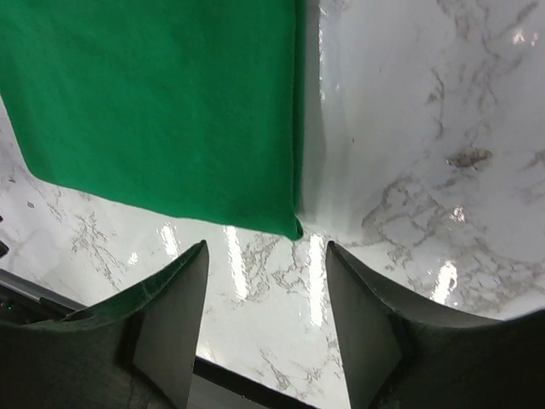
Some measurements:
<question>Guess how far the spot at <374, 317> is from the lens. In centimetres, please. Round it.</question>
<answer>Roughly 8 centimetres from the viewpoint.</answer>
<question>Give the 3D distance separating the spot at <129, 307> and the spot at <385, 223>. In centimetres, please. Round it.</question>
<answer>That's roughly 11 centimetres.</answer>
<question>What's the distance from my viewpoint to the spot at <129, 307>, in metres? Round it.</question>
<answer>It's about 0.08 metres away.</answer>
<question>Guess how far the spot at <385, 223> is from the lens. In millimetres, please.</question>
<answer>Somewhere near 148 millimetres.</answer>
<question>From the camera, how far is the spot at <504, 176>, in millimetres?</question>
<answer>Maybe 116 millimetres.</answer>
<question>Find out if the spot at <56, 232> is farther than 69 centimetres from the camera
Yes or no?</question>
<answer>no</answer>
